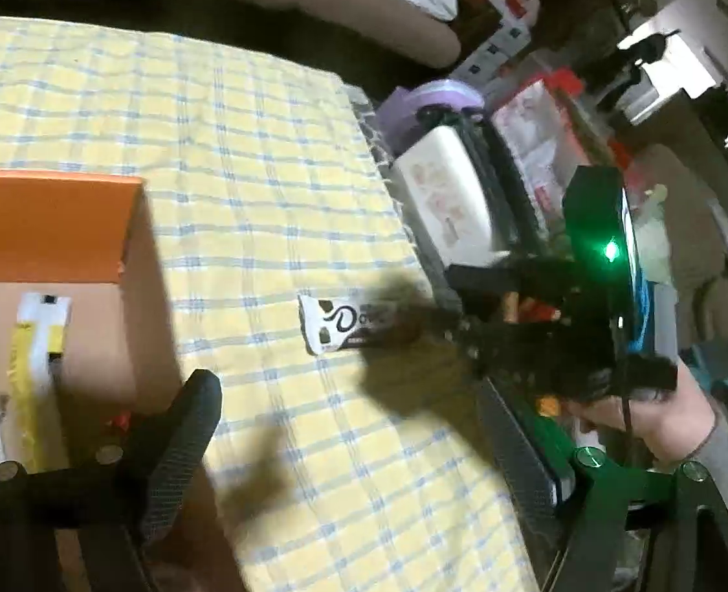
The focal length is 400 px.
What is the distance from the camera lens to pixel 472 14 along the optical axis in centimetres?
110.2

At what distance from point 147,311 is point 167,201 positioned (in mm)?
127

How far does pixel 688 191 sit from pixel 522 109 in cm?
128.0

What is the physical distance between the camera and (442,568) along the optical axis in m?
0.28

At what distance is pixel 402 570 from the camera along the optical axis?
260 mm

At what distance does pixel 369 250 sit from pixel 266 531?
0.874 ft

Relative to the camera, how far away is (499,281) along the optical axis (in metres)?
0.28

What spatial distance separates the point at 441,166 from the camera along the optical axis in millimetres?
414

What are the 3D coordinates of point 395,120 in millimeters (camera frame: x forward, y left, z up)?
(494, -43, 233)

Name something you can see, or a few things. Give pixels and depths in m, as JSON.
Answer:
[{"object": "yellow packet", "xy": [35, 352], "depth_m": 0.158}, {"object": "brown-and-white chocolate wrapper", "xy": [352, 328], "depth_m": 0.325}, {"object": "yellow checked cloth", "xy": [254, 159], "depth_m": 0.341}]

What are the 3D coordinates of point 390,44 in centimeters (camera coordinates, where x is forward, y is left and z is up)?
(98.7, -8.3, 72.3)

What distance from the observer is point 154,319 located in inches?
6.43

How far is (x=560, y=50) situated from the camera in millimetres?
1807

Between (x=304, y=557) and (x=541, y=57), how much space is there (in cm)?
65.7

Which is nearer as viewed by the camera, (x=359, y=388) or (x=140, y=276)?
(x=140, y=276)

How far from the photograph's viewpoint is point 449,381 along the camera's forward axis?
0.38m

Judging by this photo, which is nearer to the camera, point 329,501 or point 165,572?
point 165,572

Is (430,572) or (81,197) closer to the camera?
(81,197)
